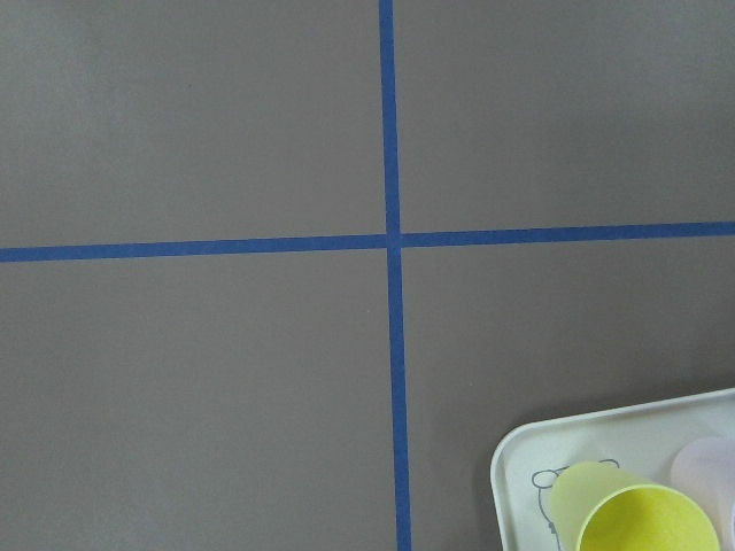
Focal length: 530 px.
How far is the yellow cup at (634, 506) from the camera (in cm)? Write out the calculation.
Physical size ≈ 8.9 cm
Edge pixels: (550, 506), (697, 506)
Size in pixels = 697 − 550 = 147 px
Depth = focal length × physical size / size in pixels = 530 × 8.9 / 147 = 32.1 cm
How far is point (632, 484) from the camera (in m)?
0.289
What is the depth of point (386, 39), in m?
0.386
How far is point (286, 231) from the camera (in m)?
0.380
